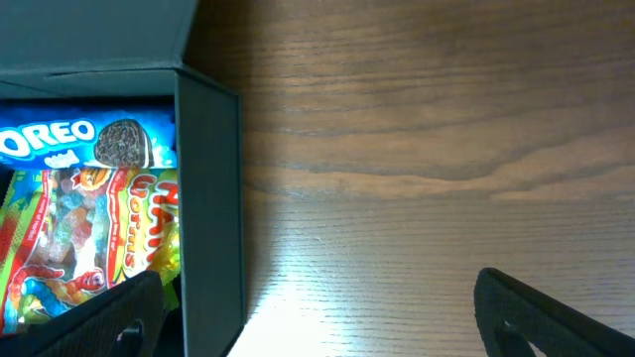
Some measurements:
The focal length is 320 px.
- Suppose the right side of the image were blacked out. Would the part of the bright gummy worm bag seen at (89, 218) be hidden?
- no
- If you had to nudge the blue Oreo packet seen at (56, 135) out of the gripper's reach, which direction, right or left, in the camera frame would you nudge it?
- left
